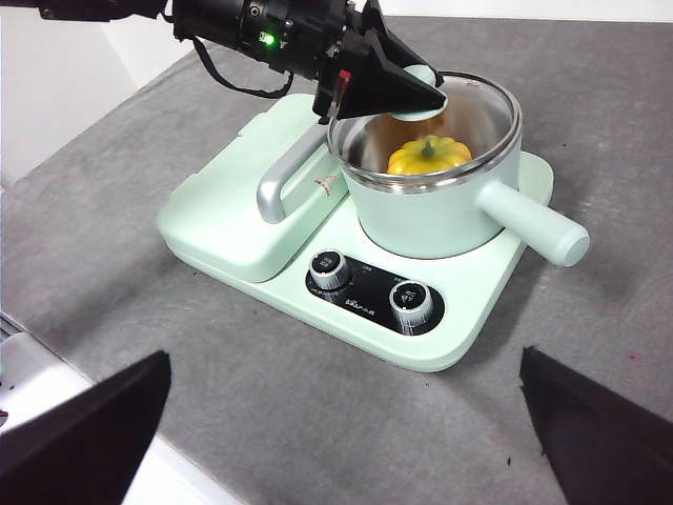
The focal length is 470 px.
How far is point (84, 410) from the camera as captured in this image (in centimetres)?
9.0

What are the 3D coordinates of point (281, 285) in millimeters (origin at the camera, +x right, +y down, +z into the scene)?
(-59, 32, 442)

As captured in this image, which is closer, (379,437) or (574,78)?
(379,437)

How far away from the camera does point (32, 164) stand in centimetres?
141.6

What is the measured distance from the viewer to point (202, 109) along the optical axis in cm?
82.5

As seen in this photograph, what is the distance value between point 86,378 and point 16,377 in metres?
0.093

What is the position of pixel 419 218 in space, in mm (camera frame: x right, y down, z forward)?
(60, -26, 382)

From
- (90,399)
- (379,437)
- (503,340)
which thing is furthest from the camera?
(503,340)

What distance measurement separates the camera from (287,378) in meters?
0.440

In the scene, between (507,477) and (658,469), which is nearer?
(658,469)

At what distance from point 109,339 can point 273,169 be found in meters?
0.273

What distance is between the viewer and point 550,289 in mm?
434

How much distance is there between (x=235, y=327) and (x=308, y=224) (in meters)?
0.135

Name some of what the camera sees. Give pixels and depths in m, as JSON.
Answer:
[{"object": "steamer", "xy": [443, 217], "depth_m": 0.379}, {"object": "lid", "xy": [485, 105], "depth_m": 0.416}, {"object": "yellow pumpkin", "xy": [429, 157], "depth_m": 0.427}]

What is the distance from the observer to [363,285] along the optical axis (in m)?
0.417

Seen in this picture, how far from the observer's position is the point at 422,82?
1.201 feet

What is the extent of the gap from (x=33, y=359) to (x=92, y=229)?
20.5 cm

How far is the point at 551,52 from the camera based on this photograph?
0.678 m
